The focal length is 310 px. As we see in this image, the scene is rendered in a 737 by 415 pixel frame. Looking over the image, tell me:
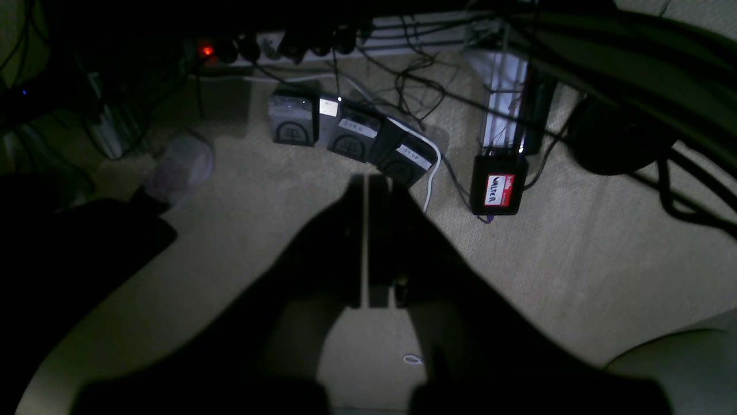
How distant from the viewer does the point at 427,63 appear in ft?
1.971

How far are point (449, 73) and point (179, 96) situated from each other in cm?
56.9

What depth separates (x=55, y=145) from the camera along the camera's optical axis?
74.5 centimetres

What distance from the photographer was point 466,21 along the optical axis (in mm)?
509

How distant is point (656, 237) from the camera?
76.1 centimetres

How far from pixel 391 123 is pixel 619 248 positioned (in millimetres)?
663

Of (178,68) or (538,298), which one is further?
(538,298)

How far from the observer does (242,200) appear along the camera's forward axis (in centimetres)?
80.5

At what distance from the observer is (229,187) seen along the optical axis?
2.585 ft

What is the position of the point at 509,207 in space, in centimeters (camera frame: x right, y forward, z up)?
(28.3, 65.4, 0.6)

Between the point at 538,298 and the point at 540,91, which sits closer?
the point at 540,91

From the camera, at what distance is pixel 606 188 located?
2.326 feet

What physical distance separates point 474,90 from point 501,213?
258 mm

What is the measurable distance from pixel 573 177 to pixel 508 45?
0.380 meters

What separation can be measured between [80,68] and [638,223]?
4.045ft

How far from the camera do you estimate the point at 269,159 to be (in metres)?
0.732

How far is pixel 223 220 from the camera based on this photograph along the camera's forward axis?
0.849 metres

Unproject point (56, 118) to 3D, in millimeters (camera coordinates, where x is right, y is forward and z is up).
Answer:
(-730, 702, 212)

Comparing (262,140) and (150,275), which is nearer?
(262,140)

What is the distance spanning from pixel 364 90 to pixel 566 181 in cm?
49.6

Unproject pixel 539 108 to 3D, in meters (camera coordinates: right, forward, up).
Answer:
(0.303, 0.574, 0.188)
